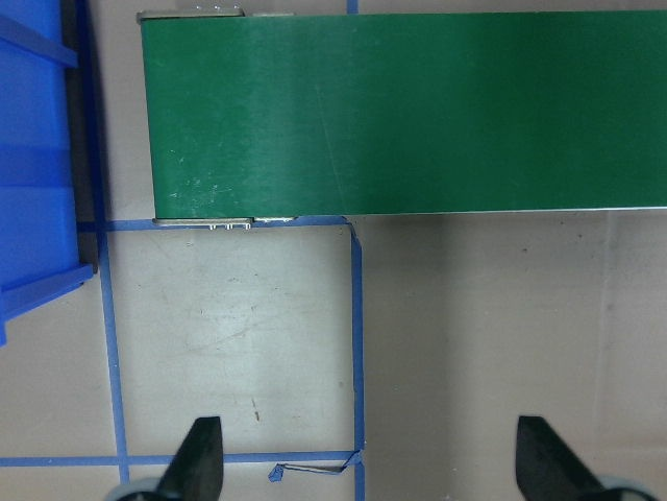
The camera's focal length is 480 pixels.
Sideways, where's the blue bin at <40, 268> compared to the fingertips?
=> Maybe 10 inches left.
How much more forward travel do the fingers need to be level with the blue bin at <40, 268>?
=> Approximately 9 inches.
